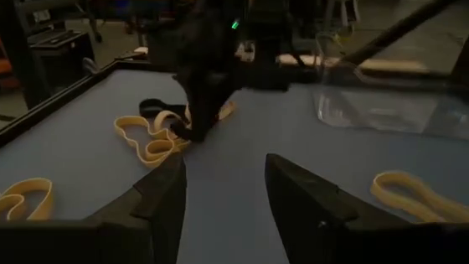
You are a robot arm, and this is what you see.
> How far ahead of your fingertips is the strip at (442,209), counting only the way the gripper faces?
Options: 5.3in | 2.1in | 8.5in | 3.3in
5.3in
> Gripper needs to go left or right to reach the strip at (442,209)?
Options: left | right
right
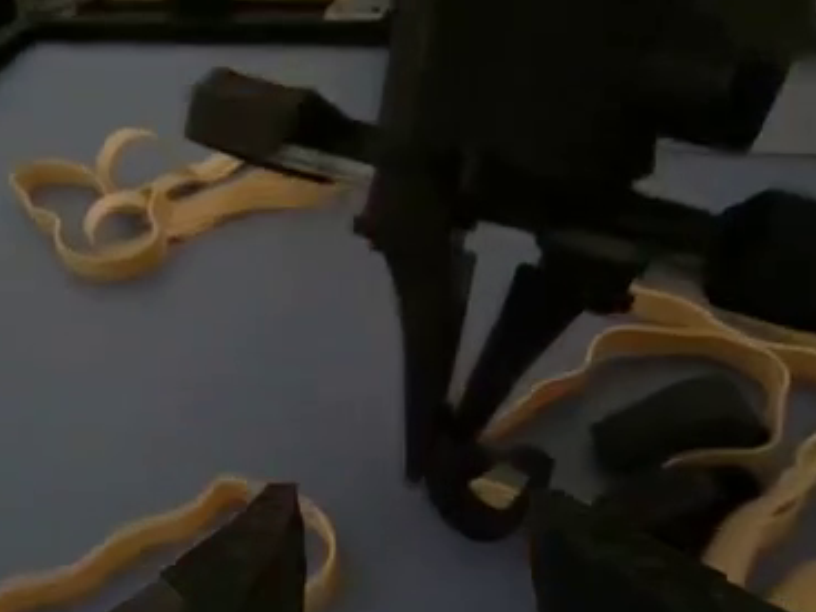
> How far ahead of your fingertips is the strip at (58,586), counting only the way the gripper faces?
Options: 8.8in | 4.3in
4.3in
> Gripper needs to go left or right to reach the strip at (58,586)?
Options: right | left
left
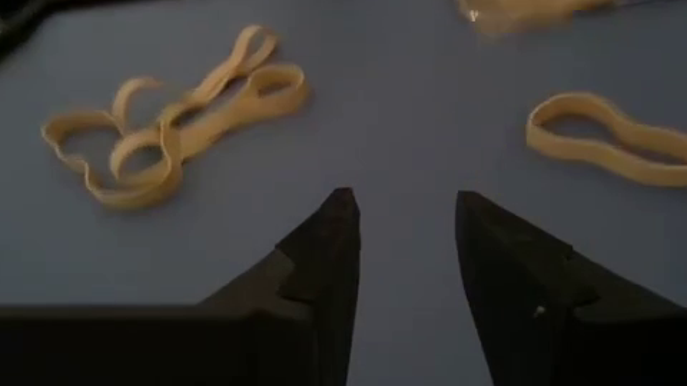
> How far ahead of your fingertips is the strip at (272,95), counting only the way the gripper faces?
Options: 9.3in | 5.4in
9.3in
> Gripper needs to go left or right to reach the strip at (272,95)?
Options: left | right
left
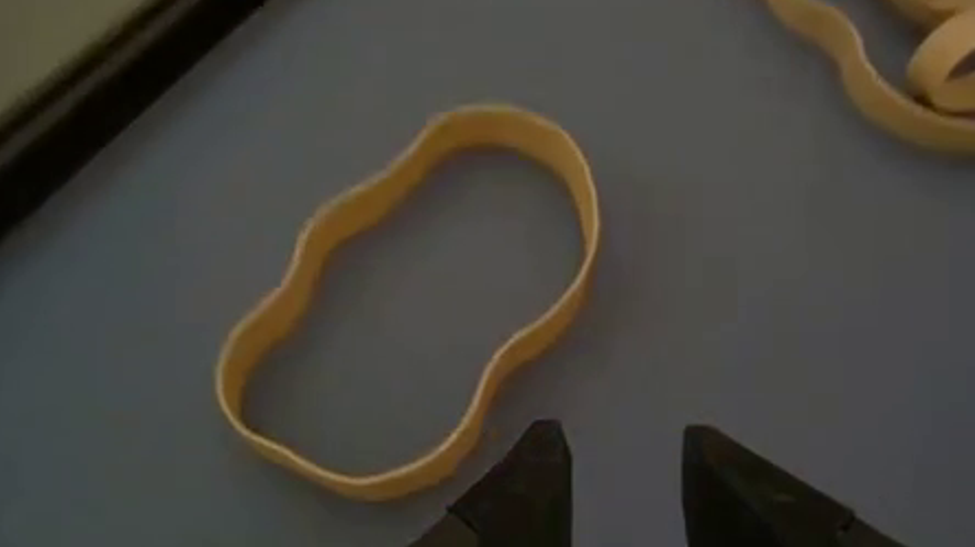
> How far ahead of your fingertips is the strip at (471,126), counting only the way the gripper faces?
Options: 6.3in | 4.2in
6.3in
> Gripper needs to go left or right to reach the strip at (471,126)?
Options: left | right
left
